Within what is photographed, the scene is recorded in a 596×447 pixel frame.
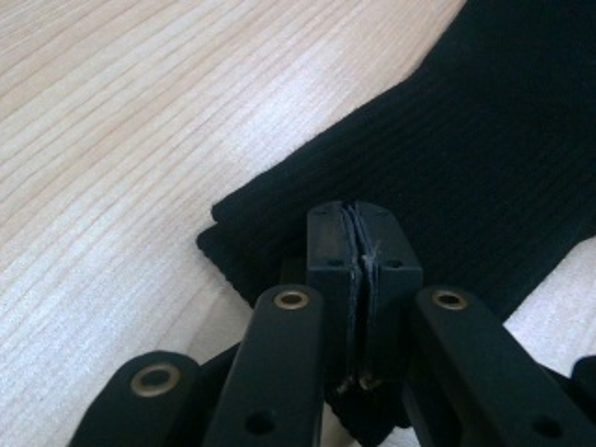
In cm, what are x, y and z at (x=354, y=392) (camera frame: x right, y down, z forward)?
(1.2, 3.5, 8.4)

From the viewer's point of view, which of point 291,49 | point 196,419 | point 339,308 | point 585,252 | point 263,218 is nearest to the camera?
point 196,419

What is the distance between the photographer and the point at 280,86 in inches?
5.81

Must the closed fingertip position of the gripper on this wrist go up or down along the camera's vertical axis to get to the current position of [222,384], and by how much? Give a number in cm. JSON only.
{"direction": "down", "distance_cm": 1.9}

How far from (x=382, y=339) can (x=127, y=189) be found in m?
0.092

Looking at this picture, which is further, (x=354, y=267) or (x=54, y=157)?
(x=54, y=157)

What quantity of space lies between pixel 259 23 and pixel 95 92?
6.7cm

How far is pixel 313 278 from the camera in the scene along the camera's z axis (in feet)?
0.258

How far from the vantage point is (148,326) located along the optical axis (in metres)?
0.112

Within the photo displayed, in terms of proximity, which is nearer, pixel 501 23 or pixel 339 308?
pixel 339 308

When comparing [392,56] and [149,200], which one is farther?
[392,56]

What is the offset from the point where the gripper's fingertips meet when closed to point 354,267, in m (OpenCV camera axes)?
(-0.001, 0.001, -0.031)

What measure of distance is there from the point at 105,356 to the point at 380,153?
0.311 ft

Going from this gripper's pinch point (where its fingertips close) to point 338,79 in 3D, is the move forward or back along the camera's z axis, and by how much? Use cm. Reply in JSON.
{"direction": "forward", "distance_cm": 3.7}

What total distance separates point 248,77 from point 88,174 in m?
0.064

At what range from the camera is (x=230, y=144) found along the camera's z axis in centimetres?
13.7

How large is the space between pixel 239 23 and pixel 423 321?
0.457 feet

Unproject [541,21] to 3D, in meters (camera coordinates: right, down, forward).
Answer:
(0.100, -0.083, 0.163)

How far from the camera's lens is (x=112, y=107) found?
0.461 ft

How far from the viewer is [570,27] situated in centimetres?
16.1

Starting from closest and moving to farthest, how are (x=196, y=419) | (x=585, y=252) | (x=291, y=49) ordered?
(x=196, y=419), (x=585, y=252), (x=291, y=49)

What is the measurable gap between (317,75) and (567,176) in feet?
0.294

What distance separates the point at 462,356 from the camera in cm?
5.8

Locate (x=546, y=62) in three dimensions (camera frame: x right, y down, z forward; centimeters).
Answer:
(9.4, -6.1, 15.0)

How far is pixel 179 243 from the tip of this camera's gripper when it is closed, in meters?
0.049

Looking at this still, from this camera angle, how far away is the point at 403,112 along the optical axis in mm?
132

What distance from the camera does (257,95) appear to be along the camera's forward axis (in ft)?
0.476
